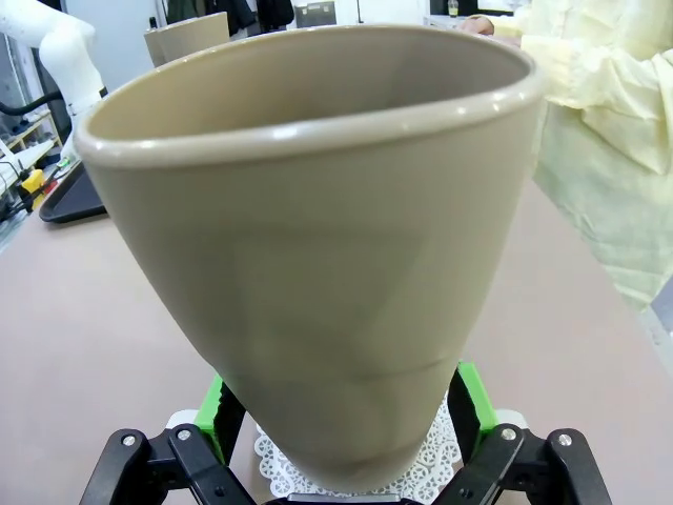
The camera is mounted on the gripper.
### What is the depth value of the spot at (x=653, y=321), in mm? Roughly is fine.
1146

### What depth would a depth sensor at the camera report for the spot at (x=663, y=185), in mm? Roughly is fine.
345

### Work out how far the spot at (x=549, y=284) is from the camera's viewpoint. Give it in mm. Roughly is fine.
221

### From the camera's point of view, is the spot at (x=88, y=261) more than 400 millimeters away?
No

